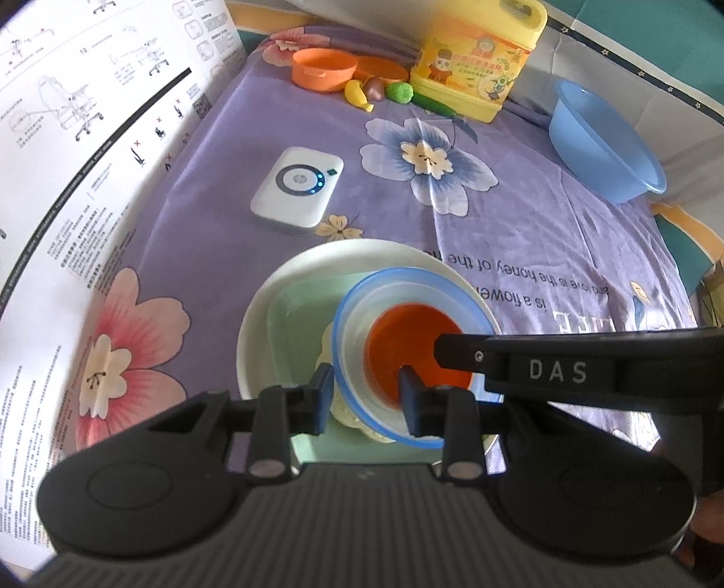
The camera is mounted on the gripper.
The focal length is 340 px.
Prompt: Estimate depth: point (358, 126). Use a full sentence.
Response: The distance between the lens and point (358, 126) is 0.370 meters.

Prompt: Does the blue-rimmed bowl seen at (410, 353) lie beyond 0.08 meters of the camera? (yes/no)
Response: Yes

Prompt: What depth would a depth sensor at the camera report for the whole blue basin seen at (602, 145)? Use a full sentence.
Response: The camera depth at the whole blue basin seen at (602, 145) is 0.364 meters.

Prompt: Find the distance between point (369, 419) and the camera. Use a full sentence.
Response: The camera depth at point (369, 419) is 0.148 meters.

Prompt: So how far away from us is point (235, 301) in this picture? Use a full sentence.
Response: Point (235, 301) lies at roughly 0.233 meters from the camera.

Prompt: camera to point (348, 210) longer than camera to the white plate seen at (256, 332)? (yes/no)
Response: Yes

Prompt: How far from the camera would you say point (76, 284) is? Use a full sentence.
Response: The camera is separated from point (76, 284) by 0.202 meters.

Prompt: Pick the farther one: point (181, 131) or point (135, 82). Use a full sentence.
Response: Comparing point (181, 131) with point (135, 82), the object at greater depth is point (181, 131).

